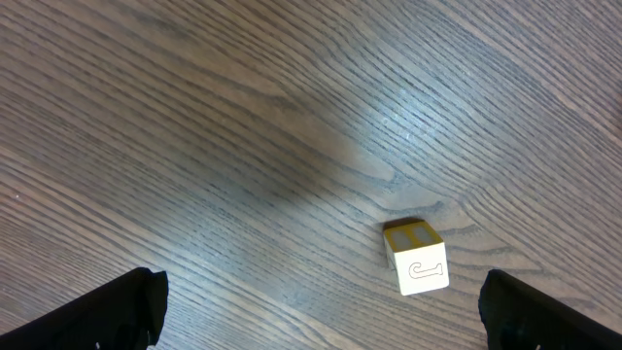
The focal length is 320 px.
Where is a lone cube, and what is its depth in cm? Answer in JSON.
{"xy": [417, 259], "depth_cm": 18.2}
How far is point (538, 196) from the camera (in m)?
0.205
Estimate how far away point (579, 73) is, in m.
0.183
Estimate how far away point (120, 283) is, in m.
0.083
